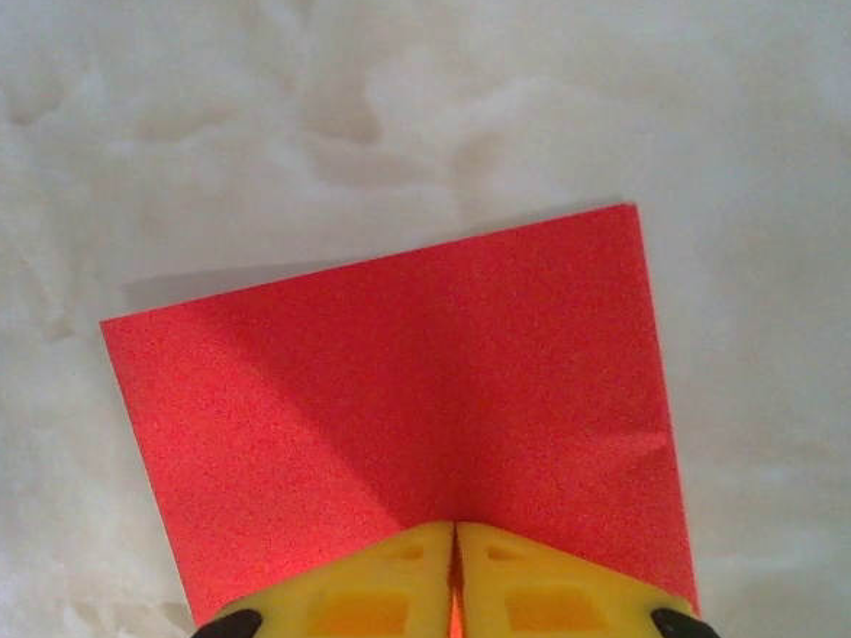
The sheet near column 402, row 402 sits 27 millimeters from the gripper's fingertips.
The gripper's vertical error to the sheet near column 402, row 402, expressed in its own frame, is 24 millimeters up.
